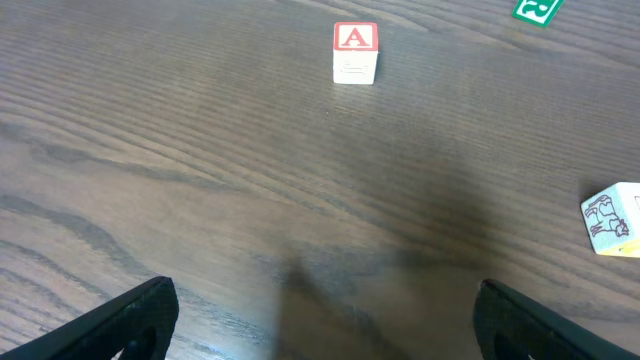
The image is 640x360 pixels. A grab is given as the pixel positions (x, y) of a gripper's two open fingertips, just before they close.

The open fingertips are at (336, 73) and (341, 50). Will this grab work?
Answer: No

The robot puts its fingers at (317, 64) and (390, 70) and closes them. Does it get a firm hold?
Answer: Yes

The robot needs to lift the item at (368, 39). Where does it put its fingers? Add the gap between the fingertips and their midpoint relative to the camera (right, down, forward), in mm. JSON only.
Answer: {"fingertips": [[318, 62], [389, 63]], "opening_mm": 52, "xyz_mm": [24, -87, 241]}

